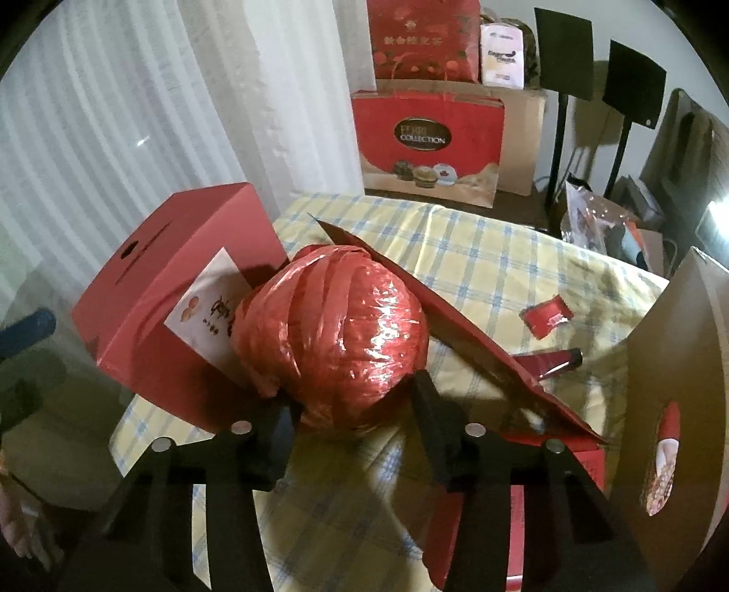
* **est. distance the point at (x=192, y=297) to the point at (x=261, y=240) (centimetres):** 5.4
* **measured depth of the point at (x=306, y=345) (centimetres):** 10.3
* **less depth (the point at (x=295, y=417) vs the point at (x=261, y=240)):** point at (x=295, y=417)
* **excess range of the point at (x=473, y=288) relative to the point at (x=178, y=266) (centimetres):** 10.6
